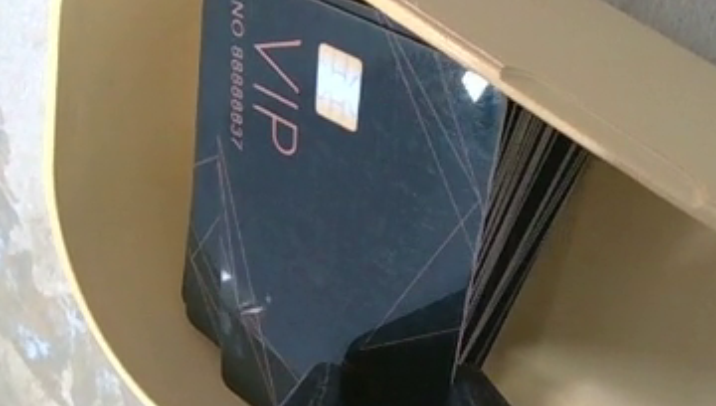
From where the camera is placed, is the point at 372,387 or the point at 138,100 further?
the point at 138,100

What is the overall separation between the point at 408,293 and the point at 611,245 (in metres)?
0.034

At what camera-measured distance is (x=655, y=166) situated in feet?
0.282

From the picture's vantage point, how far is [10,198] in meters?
0.280

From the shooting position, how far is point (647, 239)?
13.2 cm

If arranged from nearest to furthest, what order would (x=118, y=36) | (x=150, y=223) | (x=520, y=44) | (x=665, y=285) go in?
(x=520, y=44), (x=665, y=285), (x=118, y=36), (x=150, y=223)

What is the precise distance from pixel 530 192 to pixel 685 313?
0.032 meters

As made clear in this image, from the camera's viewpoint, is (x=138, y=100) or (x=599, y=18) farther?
(x=138, y=100)

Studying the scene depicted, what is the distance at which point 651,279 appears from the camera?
0.438ft

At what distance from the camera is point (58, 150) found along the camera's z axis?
0.163 m

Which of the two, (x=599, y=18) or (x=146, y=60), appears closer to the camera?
(x=599, y=18)

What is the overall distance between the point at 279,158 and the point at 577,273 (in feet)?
0.174

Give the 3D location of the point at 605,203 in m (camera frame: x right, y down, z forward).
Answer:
(0.039, 0.000, 0.135)

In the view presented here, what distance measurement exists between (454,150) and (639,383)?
5.5cm

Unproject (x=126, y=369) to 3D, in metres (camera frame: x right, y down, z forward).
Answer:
(-0.046, 0.033, 0.172)

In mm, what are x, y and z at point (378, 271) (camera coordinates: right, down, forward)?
(3, 11, 136)

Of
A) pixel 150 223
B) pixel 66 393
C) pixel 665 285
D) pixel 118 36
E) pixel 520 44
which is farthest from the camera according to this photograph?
pixel 66 393

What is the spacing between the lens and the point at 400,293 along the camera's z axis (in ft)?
0.440

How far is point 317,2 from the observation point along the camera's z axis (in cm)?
12.7

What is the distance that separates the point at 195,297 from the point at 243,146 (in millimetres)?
41

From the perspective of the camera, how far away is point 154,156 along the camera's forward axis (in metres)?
0.173

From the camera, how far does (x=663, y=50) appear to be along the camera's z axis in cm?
11.2

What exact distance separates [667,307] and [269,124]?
0.230ft
